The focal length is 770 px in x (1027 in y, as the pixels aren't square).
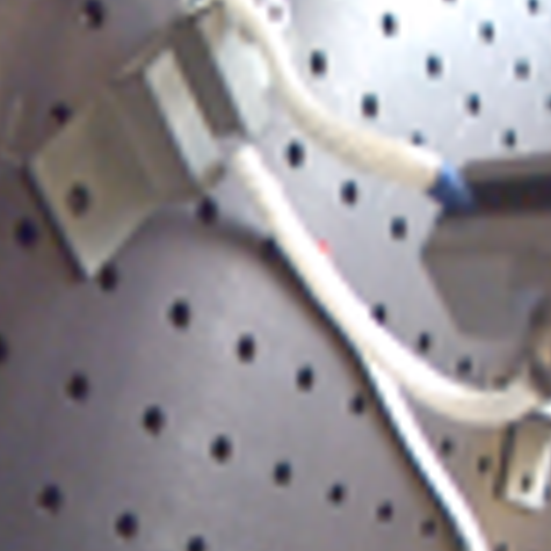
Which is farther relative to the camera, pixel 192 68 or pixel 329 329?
pixel 329 329

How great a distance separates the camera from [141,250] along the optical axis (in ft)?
0.701

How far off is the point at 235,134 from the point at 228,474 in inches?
3.14

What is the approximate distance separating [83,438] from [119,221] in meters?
0.046

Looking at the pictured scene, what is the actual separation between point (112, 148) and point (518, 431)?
194mm

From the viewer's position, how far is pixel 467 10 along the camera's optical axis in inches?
11.28

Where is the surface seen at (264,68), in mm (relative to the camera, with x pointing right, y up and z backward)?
(-3, 48, -232)

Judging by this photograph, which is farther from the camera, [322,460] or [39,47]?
[322,460]

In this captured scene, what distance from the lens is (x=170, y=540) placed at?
222 mm

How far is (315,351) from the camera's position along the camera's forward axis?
25.0 centimetres

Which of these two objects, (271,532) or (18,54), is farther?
(271,532)

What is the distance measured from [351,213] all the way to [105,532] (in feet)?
0.371

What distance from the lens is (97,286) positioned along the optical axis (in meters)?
0.207

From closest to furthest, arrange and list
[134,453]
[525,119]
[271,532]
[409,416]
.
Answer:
[134,453] → [271,532] → [409,416] → [525,119]

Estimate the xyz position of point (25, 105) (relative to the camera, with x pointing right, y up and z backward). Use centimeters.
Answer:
(-6.6, 3.4, -19.3)

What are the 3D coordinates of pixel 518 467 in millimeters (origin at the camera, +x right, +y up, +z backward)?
(103, -62, -309)

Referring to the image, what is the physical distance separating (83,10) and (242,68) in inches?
1.87

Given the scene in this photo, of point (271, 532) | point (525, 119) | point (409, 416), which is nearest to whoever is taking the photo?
point (271, 532)

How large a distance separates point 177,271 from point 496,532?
0.173m

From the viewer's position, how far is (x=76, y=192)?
20.5cm

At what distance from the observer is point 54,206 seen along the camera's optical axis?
195mm

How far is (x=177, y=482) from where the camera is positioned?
0.223m

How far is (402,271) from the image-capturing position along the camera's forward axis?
27.1cm
